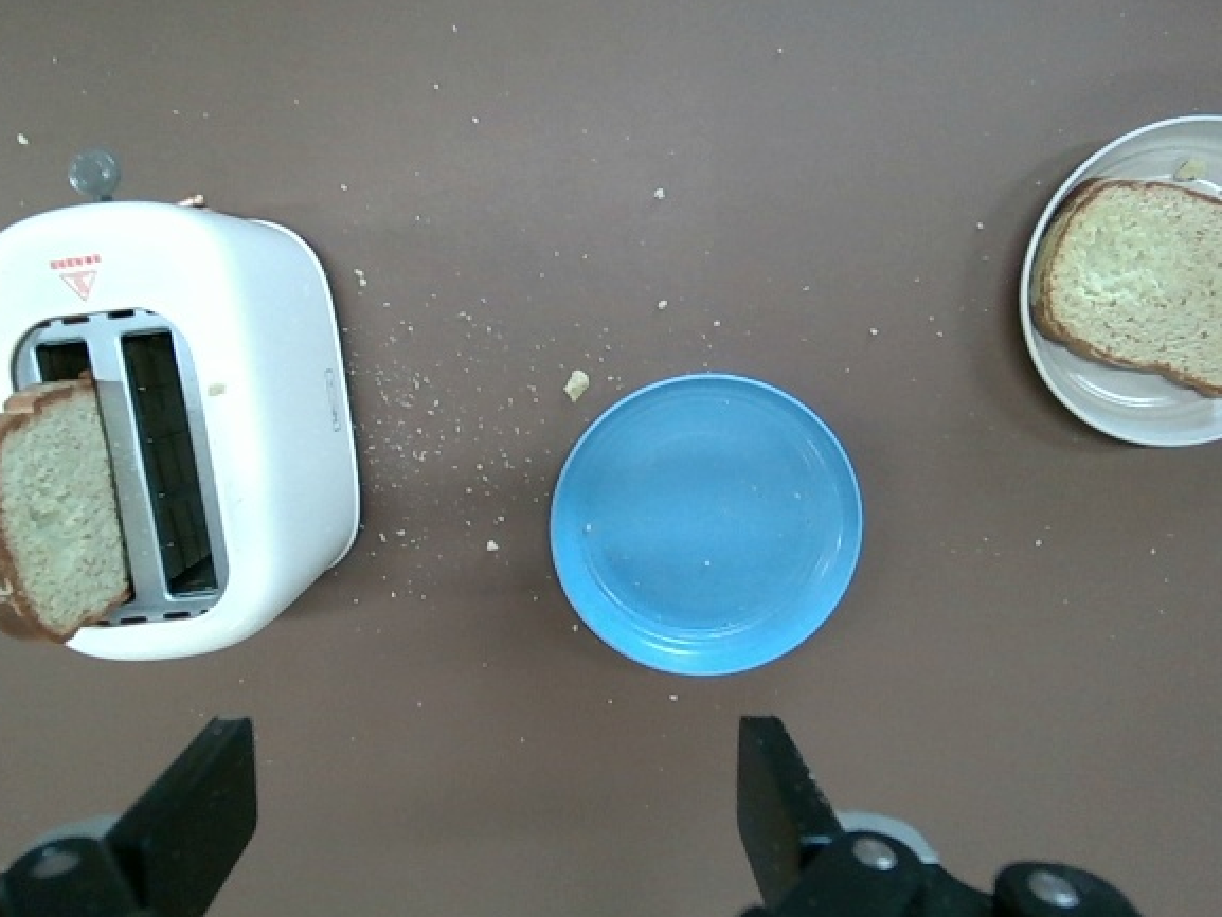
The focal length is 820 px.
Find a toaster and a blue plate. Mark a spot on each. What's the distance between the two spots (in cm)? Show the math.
Toaster: pixel (198, 314), depth ≈ 37.5 cm
Blue plate: pixel (706, 519), depth ≈ 54.2 cm
Difference across the image ≈ 28.8 cm
Depth difference = 54.2 - 37.5 = 16.7 cm
Distance = √(difference across the image² + depth difference²) = √(28.8² + 16.7²) = 33.3 cm
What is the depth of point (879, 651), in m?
0.558
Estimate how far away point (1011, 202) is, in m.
0.514
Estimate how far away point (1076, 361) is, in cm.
51.6
